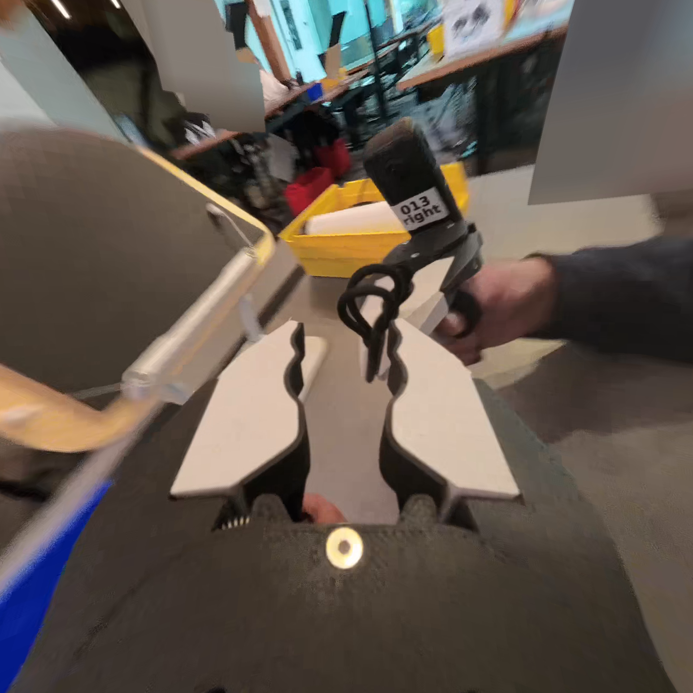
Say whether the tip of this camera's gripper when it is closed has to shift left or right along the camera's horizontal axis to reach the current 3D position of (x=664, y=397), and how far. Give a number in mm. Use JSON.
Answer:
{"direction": "right", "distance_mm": 287}

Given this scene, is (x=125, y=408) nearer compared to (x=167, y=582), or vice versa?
(x=167, y=582)

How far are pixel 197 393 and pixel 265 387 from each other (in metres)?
0.020

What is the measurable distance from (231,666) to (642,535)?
0.998ft

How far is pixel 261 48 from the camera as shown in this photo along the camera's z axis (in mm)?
3562

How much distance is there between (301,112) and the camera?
2824 millimetres

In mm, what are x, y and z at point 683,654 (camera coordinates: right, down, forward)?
(201, 184, 174)

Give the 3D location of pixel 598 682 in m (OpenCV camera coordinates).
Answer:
(0.032, 0.042, 0.037)

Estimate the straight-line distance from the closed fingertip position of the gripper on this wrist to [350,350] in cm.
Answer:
30.1

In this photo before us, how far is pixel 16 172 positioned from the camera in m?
0.317

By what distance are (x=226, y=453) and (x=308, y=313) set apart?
1.596ft

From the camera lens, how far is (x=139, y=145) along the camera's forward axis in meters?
2.472

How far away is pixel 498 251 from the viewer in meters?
0.474

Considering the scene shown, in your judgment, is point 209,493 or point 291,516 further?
point 291,516

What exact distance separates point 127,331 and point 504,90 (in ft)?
9.624

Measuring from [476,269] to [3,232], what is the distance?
0.431 m

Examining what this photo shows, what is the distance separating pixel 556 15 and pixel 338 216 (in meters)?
1.646

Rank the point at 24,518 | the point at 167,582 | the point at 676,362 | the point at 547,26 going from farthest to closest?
1. the point at 24,518
2. the point at 547,26
3. the point at 676,362
4. the point at 167,582

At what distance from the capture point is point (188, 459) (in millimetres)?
68

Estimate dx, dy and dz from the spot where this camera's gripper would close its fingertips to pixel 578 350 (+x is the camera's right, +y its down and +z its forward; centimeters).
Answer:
(25.3, 1.5, 17.5)

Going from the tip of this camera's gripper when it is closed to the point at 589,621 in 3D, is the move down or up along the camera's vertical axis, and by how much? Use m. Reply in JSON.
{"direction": "down", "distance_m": 0.052}

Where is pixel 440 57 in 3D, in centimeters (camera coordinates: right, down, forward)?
(49.6, -151.6, 152.8)

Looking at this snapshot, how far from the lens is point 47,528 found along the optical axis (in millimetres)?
429

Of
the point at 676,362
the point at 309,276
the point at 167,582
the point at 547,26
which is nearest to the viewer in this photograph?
the point at 167,582

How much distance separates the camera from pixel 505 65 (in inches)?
50.21

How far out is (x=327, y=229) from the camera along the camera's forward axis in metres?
0.534

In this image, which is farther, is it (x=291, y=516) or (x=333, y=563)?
(x=291, y=516)
